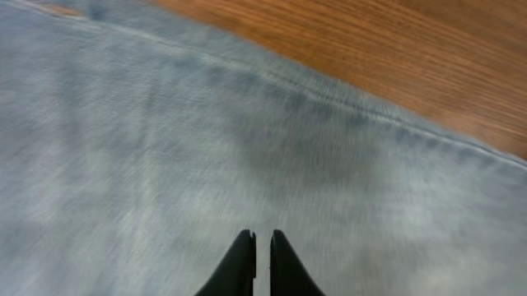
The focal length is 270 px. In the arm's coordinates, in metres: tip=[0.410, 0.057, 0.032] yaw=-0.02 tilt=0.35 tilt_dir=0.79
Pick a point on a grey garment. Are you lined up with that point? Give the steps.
Grey garment: at (182, 140)
Where the gripper would land: (240, 197)
Gap right in the image ≈ -0.028 m
Gap up in the image ≈ 0.031 m
Image right, in the arm's axes = (cos(yaw), sin(yaw)) = (cos(-0.02), sin(-0.02)) = (1.000, -0.020)
Image up, in the arm's axes = (-sin(yaw), cos(yaw)) = (0.020, 1.000)
Move = gap right × image right + gap up × image up = -0.028 × (1.000, -0.020) + 0.031 × (0.020, 1.000) = (-0.027, 0.032) m
New position = tip + move = (0.410, 0.057) + (-0.027, 0.032) = (0.383, 0.089) m
Distance to move = √((-0.027)² + 0.032²) = 0.042 m
Lined up (within 0.02 m)? 0.042 ≥ 0.02, so no
